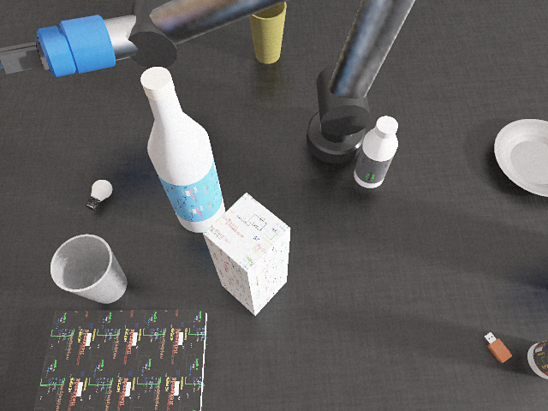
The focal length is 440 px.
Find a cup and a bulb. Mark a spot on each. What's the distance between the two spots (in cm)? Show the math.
Cup: pixel (87, 268), depth: about 63.3 cm
Bulb: pixel (98, 193), depth: about 69.5 cm
Offset across the image: about 10.9 cm
Depth offset = 69.5 - 63.3 = 6.2 cm
Total distance = sqrt(offset across the image^2 + depth offset^2) = sqrt(10.9^2 + 6.2^2) = 12.5 cm
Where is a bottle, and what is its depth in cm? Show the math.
Position in the image: (377, 153)
Opposite edges: (361, 146), (392, 157)
Size in pixels = sqrt((392 - 361)^2 + (157 - 146)^2) = 33 px
Real size: about 4.7 cm
Depth = focal length * real size / size in pixels = 440 * 4.7 / 33 = 62.7 cm
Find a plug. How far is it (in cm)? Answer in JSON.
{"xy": [497, 348], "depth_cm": 60.4}
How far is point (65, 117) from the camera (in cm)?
79.5
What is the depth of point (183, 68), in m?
0.85
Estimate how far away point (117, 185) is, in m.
0.73
